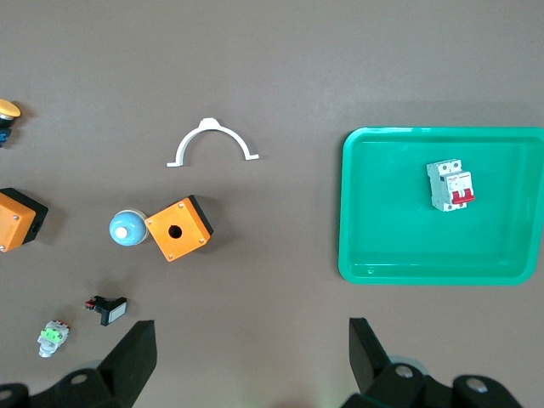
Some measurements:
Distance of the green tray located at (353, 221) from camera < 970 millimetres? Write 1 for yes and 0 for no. 1
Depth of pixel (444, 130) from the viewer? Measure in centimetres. 51.4 centimetres from the camera.
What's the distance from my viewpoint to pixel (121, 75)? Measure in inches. 21.0 inches from the camera.
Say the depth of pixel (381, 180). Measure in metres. 0.556 metres.
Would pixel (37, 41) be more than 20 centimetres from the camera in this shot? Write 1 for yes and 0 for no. 1
